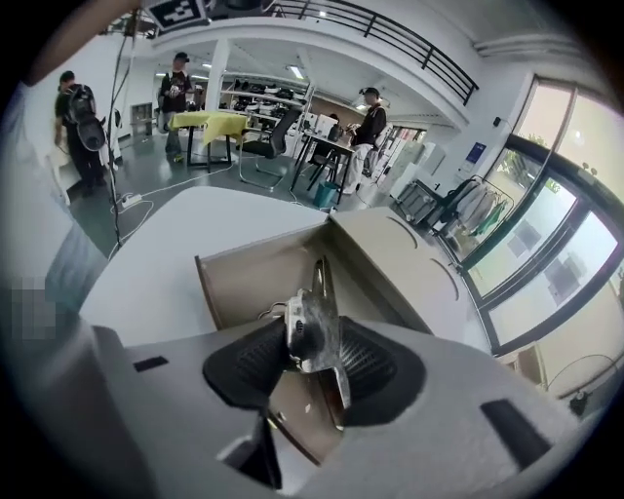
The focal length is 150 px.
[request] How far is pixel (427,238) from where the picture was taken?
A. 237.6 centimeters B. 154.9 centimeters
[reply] A.
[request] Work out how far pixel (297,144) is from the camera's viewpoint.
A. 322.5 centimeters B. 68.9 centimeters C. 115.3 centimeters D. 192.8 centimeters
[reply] A.
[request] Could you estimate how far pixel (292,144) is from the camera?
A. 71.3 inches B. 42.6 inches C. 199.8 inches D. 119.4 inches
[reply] D.
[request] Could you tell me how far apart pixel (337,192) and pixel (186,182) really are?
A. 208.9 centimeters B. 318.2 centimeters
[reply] A.
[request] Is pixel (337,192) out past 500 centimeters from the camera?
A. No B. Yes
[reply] A.
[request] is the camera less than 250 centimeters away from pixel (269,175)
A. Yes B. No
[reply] A.
